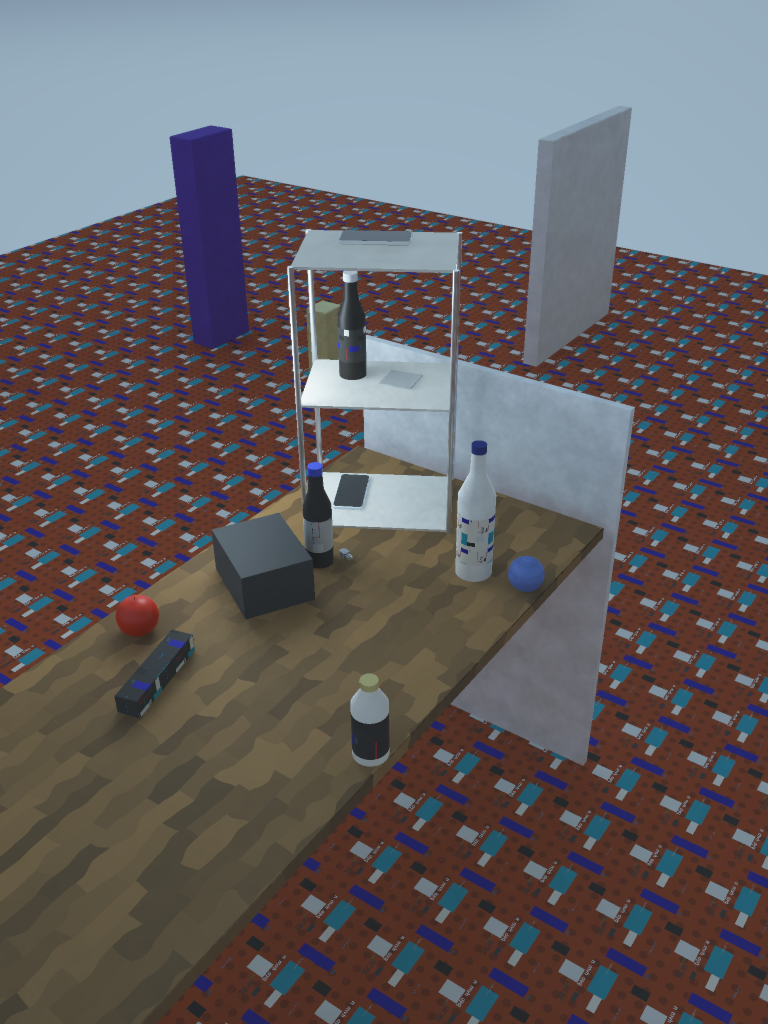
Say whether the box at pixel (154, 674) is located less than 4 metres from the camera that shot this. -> Yes
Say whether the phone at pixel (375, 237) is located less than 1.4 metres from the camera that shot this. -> No
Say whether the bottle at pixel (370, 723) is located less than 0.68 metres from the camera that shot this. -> No
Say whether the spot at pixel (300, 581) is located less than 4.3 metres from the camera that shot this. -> Yes
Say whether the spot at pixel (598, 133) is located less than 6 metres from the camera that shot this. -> Yes
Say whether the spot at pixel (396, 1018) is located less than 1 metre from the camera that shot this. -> No
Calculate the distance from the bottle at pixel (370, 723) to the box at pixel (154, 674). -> About 0.43 metres
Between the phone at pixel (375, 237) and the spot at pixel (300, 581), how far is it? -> About 0.71 metres
